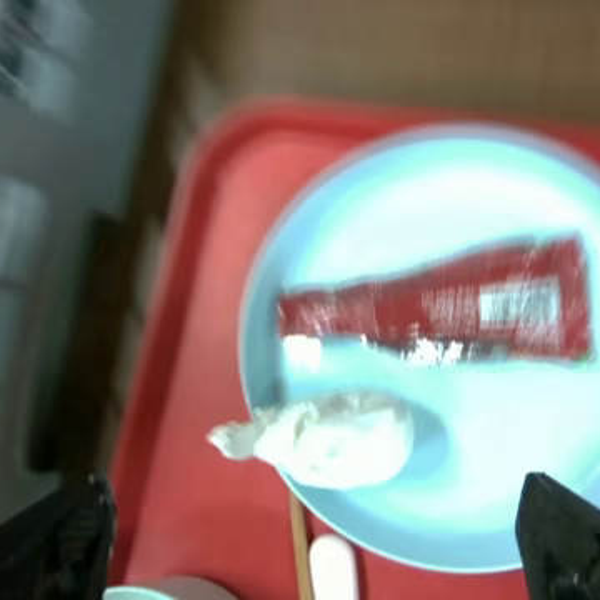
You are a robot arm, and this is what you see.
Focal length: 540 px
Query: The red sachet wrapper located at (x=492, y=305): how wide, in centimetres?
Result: 4 cm
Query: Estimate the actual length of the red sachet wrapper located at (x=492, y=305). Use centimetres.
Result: 14 cm
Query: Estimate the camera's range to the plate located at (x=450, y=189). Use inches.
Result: 10 in
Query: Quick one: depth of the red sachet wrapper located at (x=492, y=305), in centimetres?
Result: 23 cm
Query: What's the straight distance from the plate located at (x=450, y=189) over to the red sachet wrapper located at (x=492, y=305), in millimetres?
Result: 56 mm
